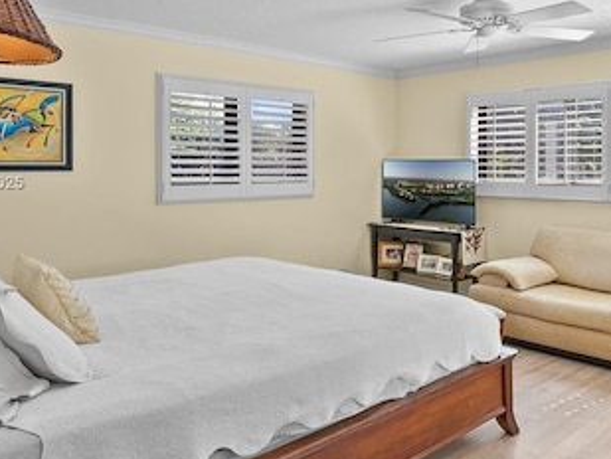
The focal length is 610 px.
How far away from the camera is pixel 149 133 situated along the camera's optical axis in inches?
194

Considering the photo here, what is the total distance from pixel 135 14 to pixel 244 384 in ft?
10.4

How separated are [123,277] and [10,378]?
1.93m

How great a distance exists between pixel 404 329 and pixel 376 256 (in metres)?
3.31

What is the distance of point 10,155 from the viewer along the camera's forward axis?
4.35 m

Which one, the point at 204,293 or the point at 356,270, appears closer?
the point at 204,293

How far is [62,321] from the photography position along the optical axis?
8.37ft

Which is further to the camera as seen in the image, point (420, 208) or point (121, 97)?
point (420, 208)

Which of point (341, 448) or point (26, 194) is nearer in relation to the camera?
point (341, 448)

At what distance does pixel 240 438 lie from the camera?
213 centimetres

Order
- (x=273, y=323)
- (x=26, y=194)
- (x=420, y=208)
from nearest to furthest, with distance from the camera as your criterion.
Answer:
(x=273, y=323), (x=26, y=194), (x=420, y=208)

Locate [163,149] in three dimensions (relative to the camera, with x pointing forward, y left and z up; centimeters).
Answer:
(497, 107, 64)

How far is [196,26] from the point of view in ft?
15.5

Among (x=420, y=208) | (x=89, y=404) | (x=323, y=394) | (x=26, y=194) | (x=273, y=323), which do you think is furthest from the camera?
(x=420, y=208)

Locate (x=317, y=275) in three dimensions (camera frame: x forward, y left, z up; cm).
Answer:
(380, -9, -28)

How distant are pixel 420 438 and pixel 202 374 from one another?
3.62ft

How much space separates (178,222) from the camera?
5123 mm

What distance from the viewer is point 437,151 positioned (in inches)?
242

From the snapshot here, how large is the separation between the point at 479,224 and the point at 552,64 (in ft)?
5.66

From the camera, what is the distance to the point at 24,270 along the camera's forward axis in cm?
274

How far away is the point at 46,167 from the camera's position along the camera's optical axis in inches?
176

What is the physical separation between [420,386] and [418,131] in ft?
13.4

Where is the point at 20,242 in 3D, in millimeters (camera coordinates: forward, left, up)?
(4453, 1852, -66)
